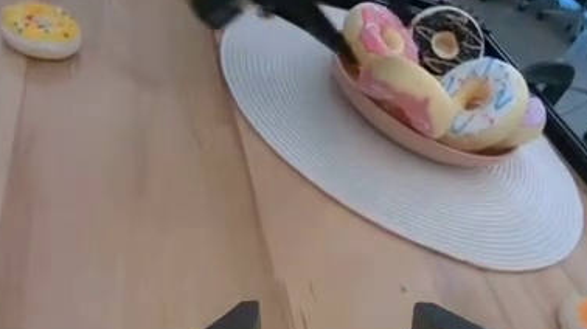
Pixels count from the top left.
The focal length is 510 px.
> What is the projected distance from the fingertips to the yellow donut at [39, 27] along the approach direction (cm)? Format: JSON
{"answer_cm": 25.4}
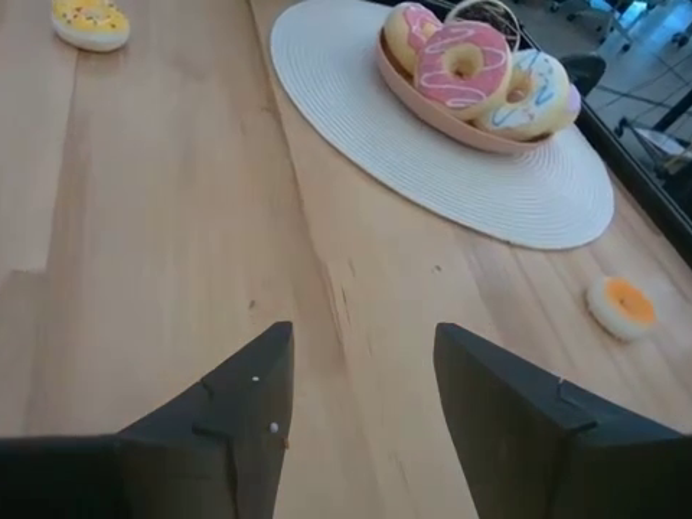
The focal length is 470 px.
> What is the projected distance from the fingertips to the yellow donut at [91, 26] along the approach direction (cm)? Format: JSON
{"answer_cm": 25.0}
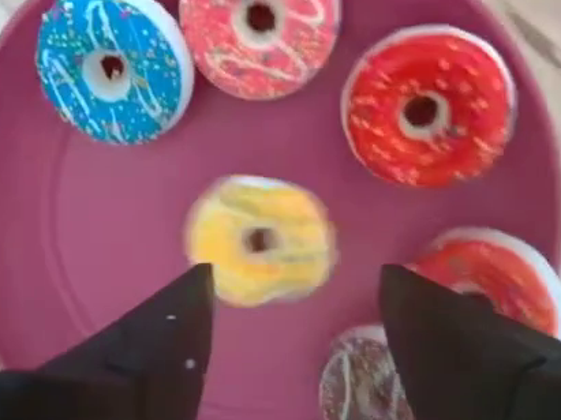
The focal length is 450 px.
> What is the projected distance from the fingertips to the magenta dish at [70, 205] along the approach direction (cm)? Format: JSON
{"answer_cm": 5.9}
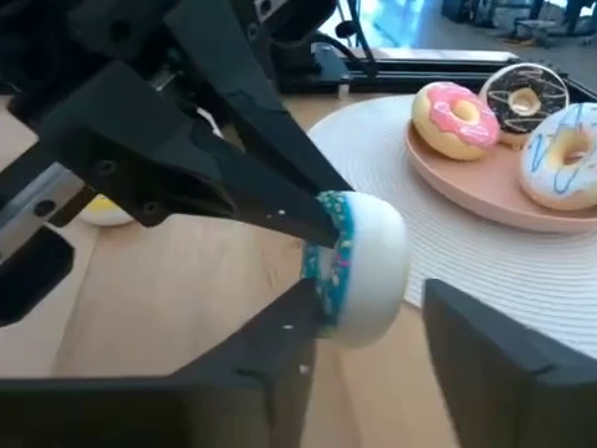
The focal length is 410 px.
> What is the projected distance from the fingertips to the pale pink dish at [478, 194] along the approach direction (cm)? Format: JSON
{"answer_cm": 20.8}
